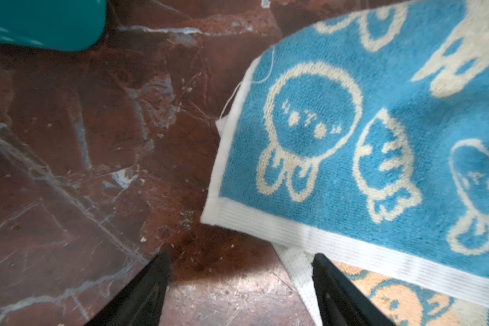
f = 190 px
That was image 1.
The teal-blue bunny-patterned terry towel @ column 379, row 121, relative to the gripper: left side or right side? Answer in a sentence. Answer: With respect to the fingers, the teal-blue bunny-patterned terry towel @ column 379, row 121 is located on the right.
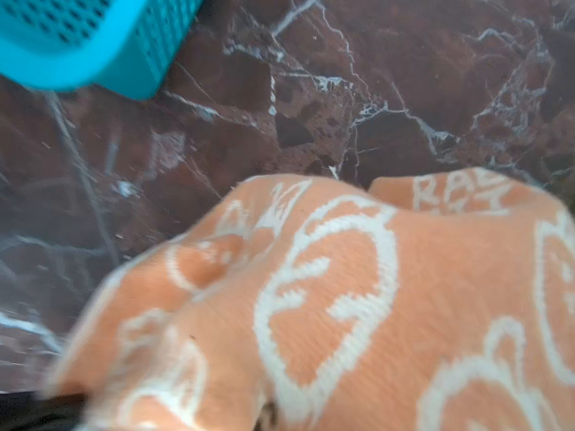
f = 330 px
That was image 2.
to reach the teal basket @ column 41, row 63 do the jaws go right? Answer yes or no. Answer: No
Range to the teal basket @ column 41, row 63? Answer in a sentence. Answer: From where the picture was taken, the teal basket @ column 41, row 63 is about 13.7 centimetres away.
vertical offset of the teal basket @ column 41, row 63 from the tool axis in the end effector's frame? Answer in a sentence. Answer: To bring the jaws onto the teal basket @ column 41, row 63 vertically in the wrist view, the gripper should travel 8.4 centimetres up.
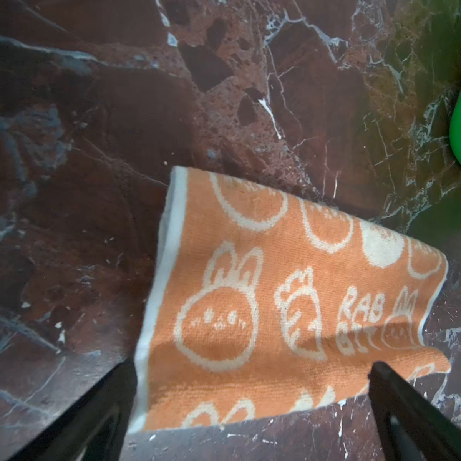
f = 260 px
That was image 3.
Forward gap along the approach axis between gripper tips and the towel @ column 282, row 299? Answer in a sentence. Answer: Only counting the approach direction, the towel @ column 282, row 299 is forward of the fingertip plane by 6.6 centimetres.
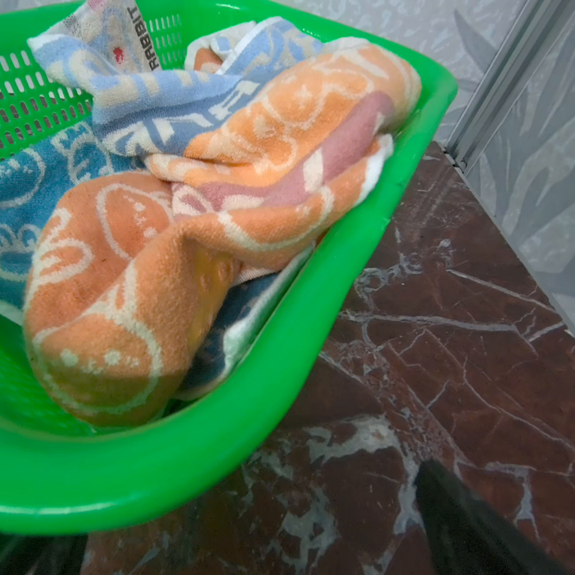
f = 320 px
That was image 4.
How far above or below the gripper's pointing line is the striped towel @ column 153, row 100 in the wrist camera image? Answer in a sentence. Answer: From the hand camera's perspective, the striped towel @ column 153, row 100 is offset from the gripper centerline by 9.6 centimetres up.
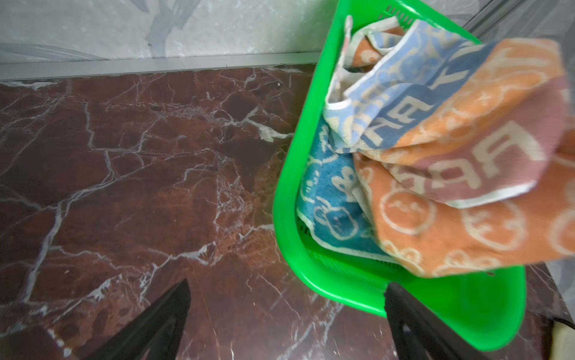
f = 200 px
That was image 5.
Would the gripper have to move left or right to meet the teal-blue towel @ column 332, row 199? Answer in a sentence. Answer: In the photo, the teal-blue towel @ column 332, row 199 is found to the right of the gripper.
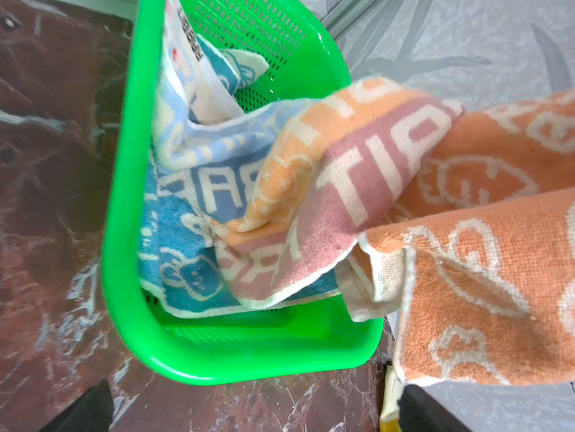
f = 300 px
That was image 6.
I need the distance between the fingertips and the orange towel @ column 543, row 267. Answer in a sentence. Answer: The straight-line distance between the gripper tips and the orange towel @ column 543, row 267 is 11.8 centimetres.
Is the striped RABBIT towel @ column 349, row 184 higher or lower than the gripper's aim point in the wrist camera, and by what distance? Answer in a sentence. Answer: For the arm to point straight at the striped RABBIT towel @ column 349, row 184, its up/down shift in the gripper's own frame is 3.5 centimetres up.
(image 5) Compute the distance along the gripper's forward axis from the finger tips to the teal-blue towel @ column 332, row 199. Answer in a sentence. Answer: The fingertips would come level with the teal-blue towel @ column 332, row 199 after a forward move of 16.0 centimetres.
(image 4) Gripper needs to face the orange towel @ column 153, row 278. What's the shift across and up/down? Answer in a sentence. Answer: Aligning the claw with the orange towel @ column 153, row 278 in the gripper's frame takes 3.6 centimetres to the left and 3.5 centimetres up.
